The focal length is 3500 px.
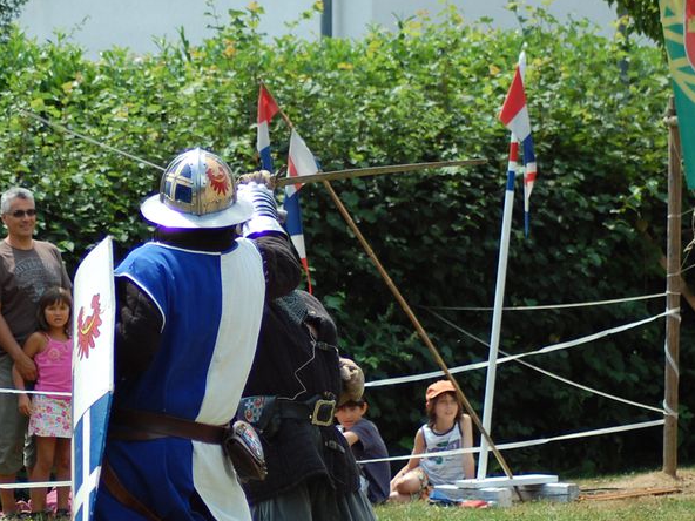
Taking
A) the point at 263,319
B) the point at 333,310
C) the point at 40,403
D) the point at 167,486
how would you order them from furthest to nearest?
the point at 333,310, the point at 40,403, the point at 263,319, the point at 167,486

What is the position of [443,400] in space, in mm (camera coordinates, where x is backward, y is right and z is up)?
(-21078, 575, -843)

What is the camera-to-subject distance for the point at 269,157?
657 inches

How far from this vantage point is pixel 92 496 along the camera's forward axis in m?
9.08

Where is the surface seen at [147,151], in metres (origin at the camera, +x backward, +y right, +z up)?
(-23.07, -1.32, 0.72)

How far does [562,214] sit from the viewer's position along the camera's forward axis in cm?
2532

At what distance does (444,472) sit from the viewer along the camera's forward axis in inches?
830

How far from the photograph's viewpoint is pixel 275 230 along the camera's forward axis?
1144 centimetres

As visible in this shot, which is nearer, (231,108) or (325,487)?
(325,487)

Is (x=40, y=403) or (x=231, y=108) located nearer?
(x=40, y=403)

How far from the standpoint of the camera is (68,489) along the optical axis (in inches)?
773

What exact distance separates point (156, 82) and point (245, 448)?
50.4ft

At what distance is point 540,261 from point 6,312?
660 centimetres

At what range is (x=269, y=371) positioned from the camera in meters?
11.4

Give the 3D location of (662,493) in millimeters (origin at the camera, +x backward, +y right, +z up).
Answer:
(-20244, 1817, -1344)

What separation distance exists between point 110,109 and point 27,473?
5321 mm

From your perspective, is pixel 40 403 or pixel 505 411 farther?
pixel 505 411

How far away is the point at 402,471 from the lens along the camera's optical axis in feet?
71.3

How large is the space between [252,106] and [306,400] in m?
12.7

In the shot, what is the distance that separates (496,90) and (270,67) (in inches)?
80.2

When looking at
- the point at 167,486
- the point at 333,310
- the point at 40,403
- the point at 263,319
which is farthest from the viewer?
the point at 333,310

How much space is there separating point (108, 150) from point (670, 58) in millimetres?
4516

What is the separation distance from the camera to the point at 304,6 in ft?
127
